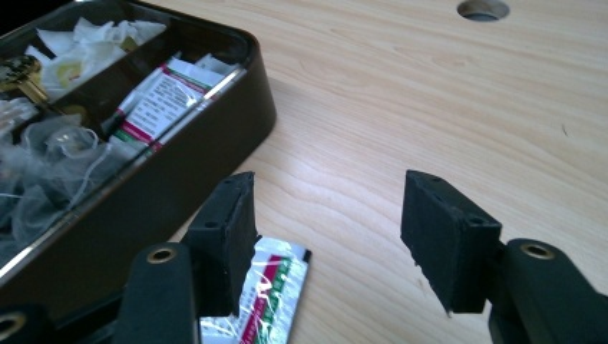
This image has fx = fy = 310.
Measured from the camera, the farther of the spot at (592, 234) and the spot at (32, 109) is the spot at (32, 109).
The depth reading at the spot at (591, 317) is 4.9 cm.
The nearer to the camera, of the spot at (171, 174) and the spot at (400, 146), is the spot at (171, 174).
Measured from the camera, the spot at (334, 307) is 17.2 cm away.
